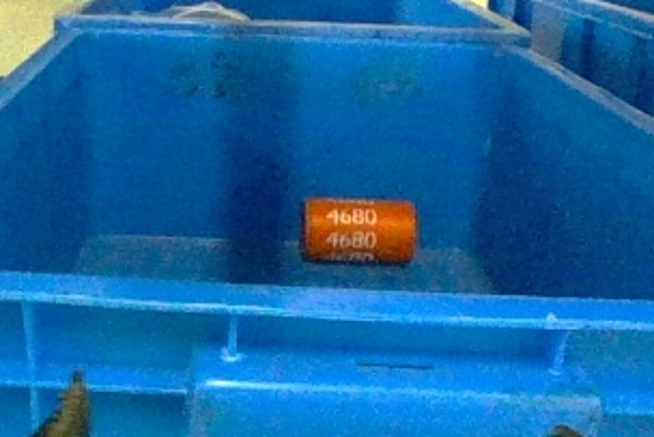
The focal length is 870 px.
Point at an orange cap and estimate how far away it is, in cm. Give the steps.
Pixel: (360, 229)
Endpoints: (301, 228), (417, 234)
Span in pixels = √((417 - 301)² + (234 - 228)²) = 116 px
Actual span ≈ 8.1 cm
Distance = focal length · actual span / span in pixels = 870 · 8.1 / 116 = 60.8 cm
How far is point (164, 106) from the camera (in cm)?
60.5
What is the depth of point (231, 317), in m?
0.211
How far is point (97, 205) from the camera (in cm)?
62.7
